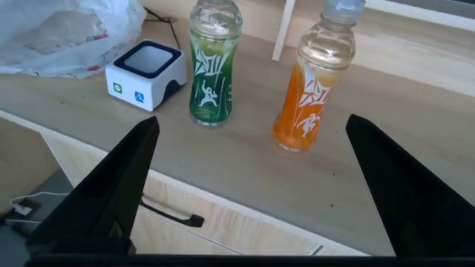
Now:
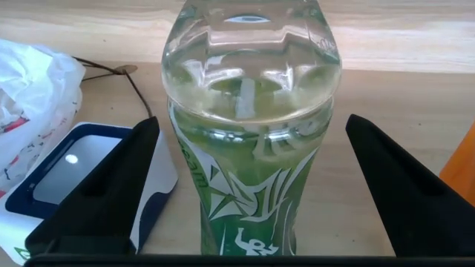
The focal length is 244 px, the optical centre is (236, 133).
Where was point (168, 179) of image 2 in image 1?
[182, 78]
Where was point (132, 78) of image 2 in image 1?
[173, 26]
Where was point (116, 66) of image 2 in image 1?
[163, 15]
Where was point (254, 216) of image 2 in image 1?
[208, 72]
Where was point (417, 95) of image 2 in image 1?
[350, 78]
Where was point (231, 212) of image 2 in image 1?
[201, 71]
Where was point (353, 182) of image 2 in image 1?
[277, 106]
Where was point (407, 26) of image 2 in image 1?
[358, 31]
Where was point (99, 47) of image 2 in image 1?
[154, 0]
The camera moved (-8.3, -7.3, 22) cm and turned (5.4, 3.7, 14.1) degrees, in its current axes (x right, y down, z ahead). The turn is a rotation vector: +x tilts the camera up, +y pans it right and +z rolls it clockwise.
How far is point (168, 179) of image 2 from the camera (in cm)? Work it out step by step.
Same point in image 1: (182, 78)
Lens distortion: small
Corrected for the turn = (182, 78) rotated by (-5.4, -3.7, -14.1) degrees = (157, 117)
Parallax in y = 117 - 179 = -62 px
Pixels from centre = 117 - 133 = -16 px
Depth = (focal length * move down - pixels from centre * move ahead) / parallax = (244 * (-7.3) - (-16) * 22) / (-62) = (-1781.2 - (-352)) / (-62) = -1429.2 / (-62) = 23.1 cm
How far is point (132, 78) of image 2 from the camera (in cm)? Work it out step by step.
Same point in image 1: (173, 26)
Lens distortion: small
Corrected for the turn = (173, 26) rotated by (-5.4, -3.7, -14.1) degrees = (137, 70)
Parallax in y = 70 - 78 = -8 px, too small to triangulate
Depth by eye ≈ 44.6 cm
